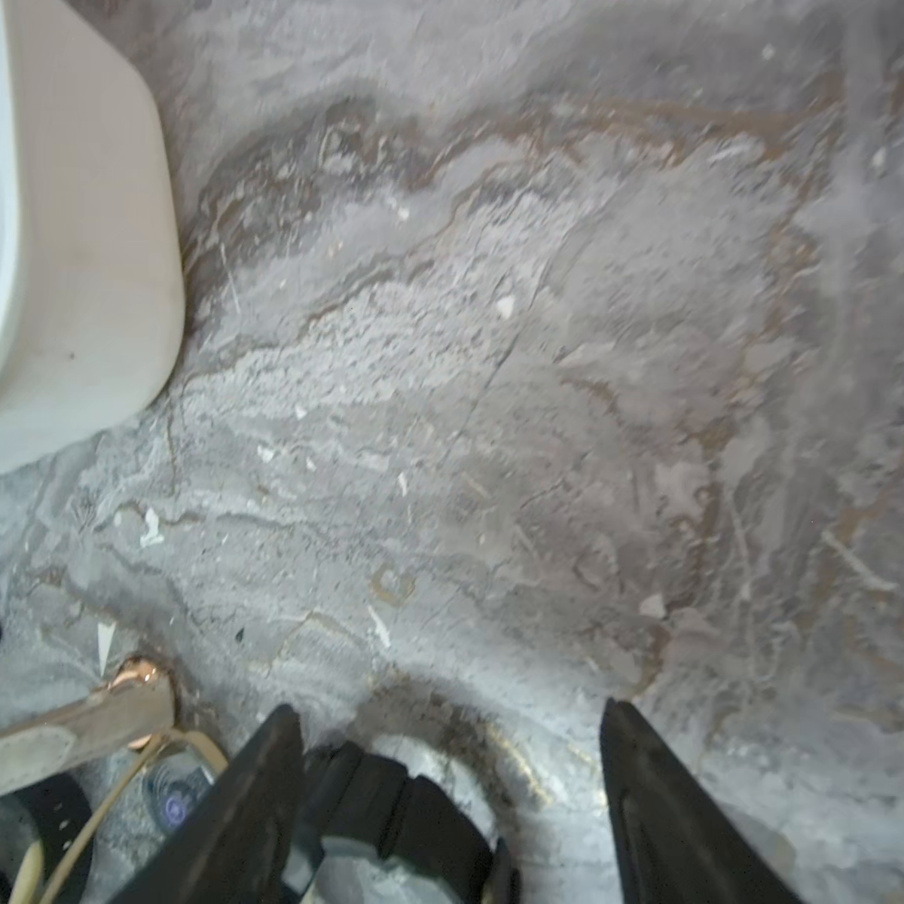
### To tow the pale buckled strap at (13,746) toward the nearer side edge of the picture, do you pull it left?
yes

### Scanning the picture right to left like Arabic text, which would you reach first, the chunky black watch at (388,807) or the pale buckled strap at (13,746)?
the chunky black watch

